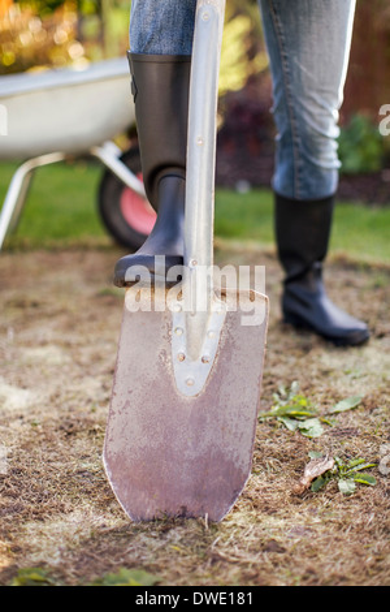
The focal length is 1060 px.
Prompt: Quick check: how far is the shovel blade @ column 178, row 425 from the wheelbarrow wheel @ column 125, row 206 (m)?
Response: 1.514 metres.

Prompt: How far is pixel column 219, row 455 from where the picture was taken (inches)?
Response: 57.3 inches.

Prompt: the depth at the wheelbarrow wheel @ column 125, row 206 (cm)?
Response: 291.9 centimetres.

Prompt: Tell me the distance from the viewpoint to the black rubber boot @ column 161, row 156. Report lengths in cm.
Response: 157.1 centimetres.

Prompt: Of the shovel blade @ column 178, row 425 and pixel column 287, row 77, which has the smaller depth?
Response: The shovel blade @ column 178, row 425.

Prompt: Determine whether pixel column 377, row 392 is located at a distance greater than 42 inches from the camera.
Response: Yes.

